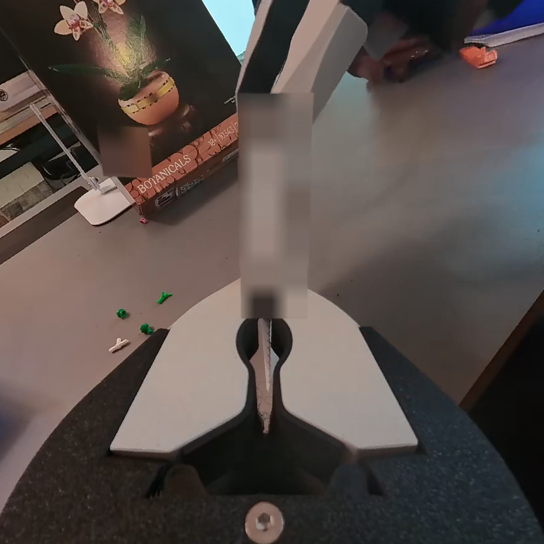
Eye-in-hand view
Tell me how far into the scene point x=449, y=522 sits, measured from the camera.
Approx. 2.0 inches
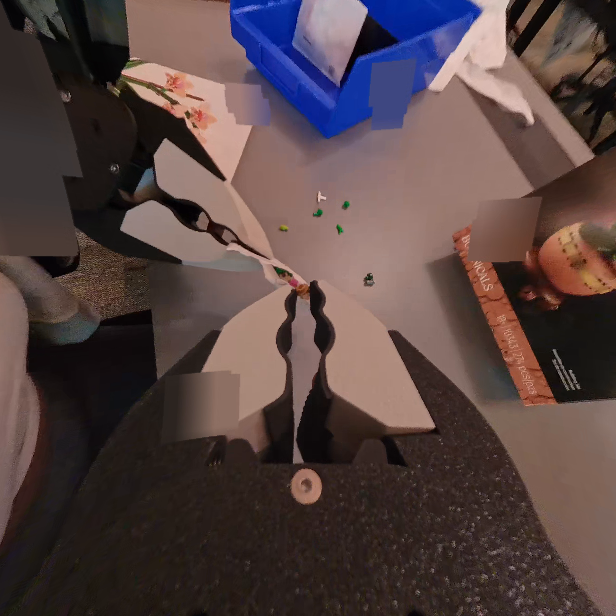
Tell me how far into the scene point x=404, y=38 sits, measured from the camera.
Approx. 17.7 inches
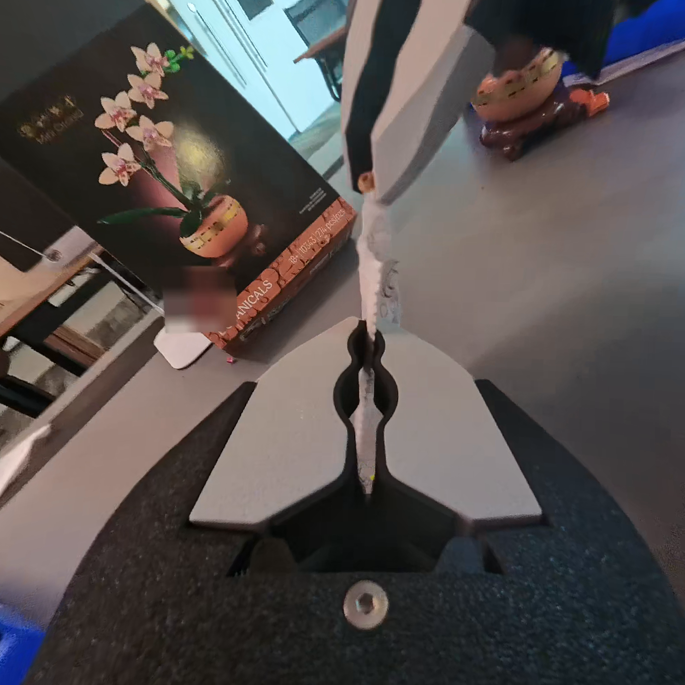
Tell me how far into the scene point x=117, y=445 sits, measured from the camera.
Approx. 16.2 inches
